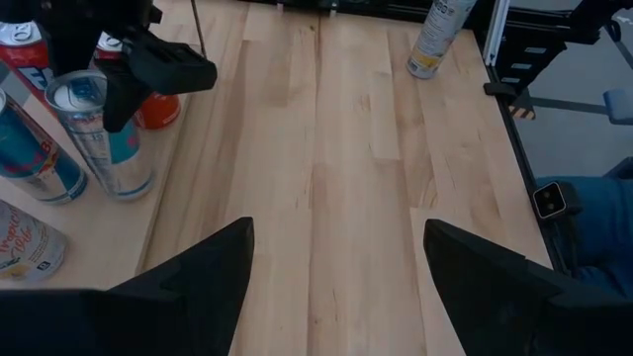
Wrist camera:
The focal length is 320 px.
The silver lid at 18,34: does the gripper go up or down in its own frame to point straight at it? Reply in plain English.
In the tool frame, the vertical direction toward the silver lid at 18,34 is up.

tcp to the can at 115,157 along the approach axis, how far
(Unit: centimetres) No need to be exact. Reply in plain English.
The forward distance from the fingertips along the gripper's pointing direction to the can at 115,157 is 20 centimetres.

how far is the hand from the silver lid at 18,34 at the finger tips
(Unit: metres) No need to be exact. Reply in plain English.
The gap between the jaw tips and the silver lid at 18,34 is about 0.40 metres.

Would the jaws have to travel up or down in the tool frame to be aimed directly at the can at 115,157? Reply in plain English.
To aim directly at the can at 115,157, the end effector must shift, in its own frame, down.

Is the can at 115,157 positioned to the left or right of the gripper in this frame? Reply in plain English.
To reach the can at 115,157, the hand has to go left.

